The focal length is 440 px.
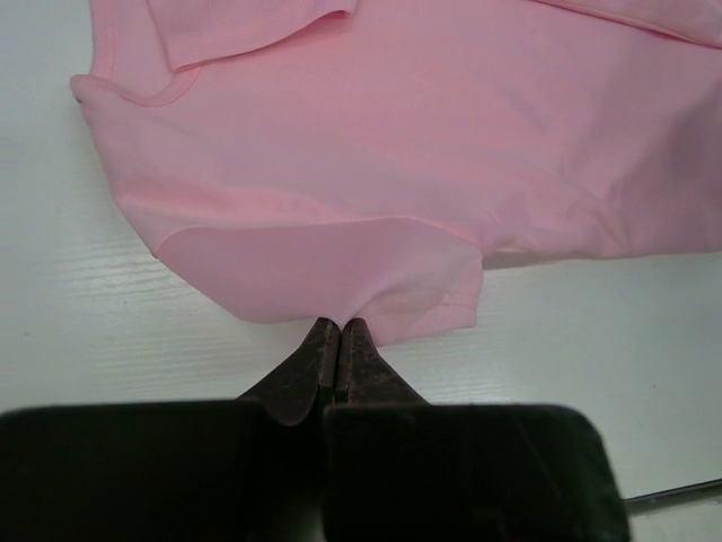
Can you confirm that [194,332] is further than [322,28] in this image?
No

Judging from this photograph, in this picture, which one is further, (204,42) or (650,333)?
(650,333)

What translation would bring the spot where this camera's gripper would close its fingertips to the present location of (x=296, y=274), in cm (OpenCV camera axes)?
(-3.1, -1.8, 8.8)

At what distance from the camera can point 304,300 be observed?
234 mm

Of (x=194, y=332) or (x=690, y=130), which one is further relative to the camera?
(x=690, y=130)

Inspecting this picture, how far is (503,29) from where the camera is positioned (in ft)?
1.065

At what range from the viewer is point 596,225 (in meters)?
0.316

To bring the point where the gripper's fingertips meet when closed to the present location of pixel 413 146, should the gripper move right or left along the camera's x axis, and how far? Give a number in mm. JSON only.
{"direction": "right", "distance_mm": 39}

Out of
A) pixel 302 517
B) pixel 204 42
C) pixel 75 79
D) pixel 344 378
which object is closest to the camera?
pixel 302 517

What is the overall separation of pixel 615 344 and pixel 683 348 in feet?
0.203

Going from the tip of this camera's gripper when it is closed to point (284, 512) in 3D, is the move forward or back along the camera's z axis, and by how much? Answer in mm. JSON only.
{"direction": "back", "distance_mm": 91}

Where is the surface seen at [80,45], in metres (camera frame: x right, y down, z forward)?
(-0.176, -0.144, 0.271)

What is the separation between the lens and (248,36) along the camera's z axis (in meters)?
0.279

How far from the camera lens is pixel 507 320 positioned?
1.028 feet

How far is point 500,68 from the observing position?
31.9 centimetres

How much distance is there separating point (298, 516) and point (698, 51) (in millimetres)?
465

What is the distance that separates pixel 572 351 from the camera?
12.66 inches

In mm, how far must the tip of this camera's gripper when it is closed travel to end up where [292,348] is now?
140

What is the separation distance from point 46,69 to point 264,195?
0.159 meters

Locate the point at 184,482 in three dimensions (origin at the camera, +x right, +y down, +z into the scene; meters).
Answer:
(-0.013, 0.015, 0.031)

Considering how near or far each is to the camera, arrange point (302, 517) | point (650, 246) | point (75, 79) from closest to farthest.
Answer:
point (302, 517) < point (75, 79) < point (650, 246)

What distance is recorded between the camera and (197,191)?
0.242 m

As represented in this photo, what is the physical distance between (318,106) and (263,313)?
0.464ft

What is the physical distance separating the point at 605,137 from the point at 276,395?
0.342 m

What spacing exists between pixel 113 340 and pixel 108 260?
4.8cm

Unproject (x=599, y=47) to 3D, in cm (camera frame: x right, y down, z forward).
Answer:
(18.3, -17.9, 34.0)

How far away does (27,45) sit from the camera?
10.42 inches
